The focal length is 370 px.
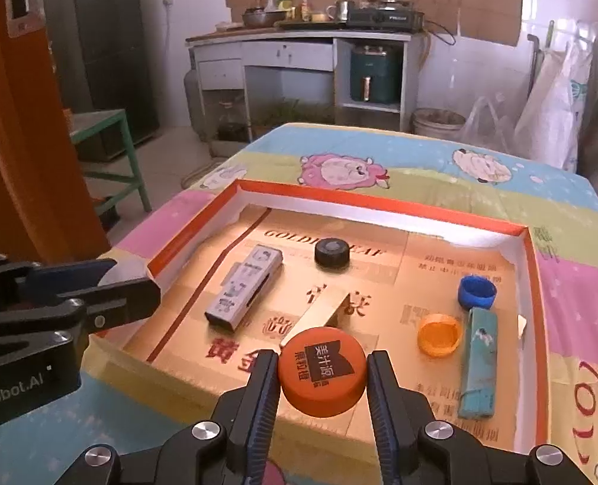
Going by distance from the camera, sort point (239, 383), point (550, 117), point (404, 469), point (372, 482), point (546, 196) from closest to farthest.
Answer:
point (404, 469)
point (372, 482)
point (239, 383)
point (546, 196)
point (550, 117)

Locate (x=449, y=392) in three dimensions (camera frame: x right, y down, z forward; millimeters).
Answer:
(93, 93, 201)

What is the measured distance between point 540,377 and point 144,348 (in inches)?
10.77

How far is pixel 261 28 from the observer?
1.604 m

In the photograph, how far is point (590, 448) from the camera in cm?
14.8

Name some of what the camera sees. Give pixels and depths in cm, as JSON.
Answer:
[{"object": "orange cap", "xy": [322, 380], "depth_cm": 10.8}]

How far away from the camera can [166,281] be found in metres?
0.299

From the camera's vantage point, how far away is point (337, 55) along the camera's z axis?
1.501m

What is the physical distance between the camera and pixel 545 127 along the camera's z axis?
106.2 centimetres

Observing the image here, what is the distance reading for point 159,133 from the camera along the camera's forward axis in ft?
8.869

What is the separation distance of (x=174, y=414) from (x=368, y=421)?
12.2cm

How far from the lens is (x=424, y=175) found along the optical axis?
1.425ft

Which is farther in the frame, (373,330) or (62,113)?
(62,113)

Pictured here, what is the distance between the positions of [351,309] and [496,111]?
1182 mm

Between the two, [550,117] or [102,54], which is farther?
[102,54]

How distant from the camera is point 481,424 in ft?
0.587

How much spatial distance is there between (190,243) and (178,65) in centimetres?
265.1

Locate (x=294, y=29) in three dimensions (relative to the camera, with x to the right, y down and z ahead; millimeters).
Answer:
(-37, -1001, 1506)
